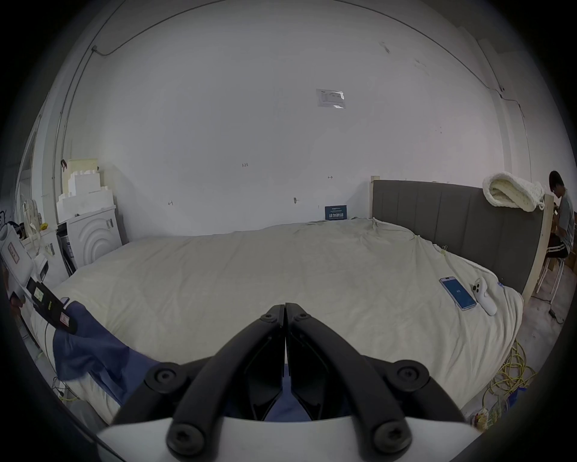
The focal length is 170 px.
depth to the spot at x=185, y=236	114.8cm
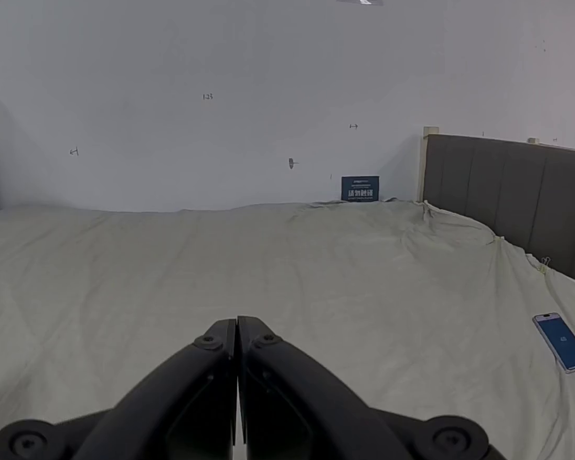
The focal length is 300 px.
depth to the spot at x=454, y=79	117.4cm
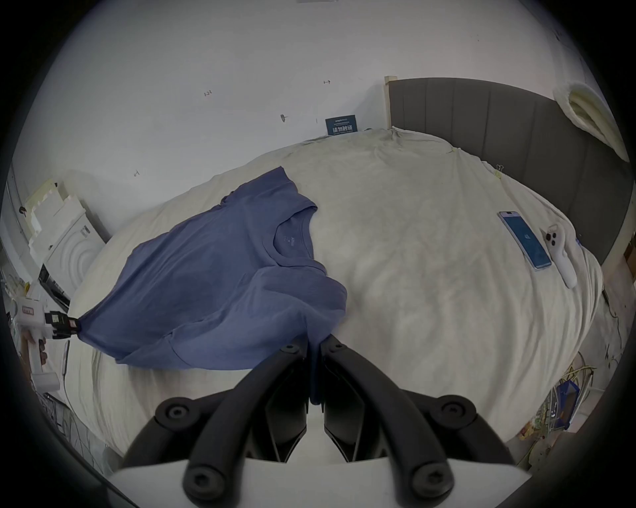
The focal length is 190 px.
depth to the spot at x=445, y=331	17.7cm
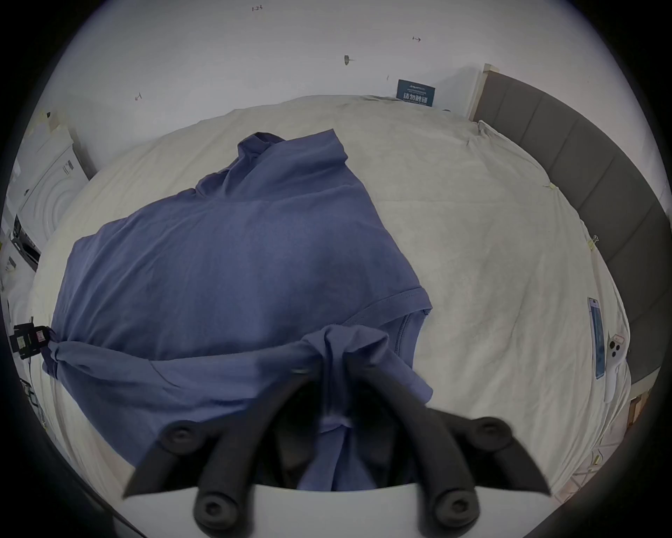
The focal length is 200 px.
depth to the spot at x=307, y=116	41.1cm
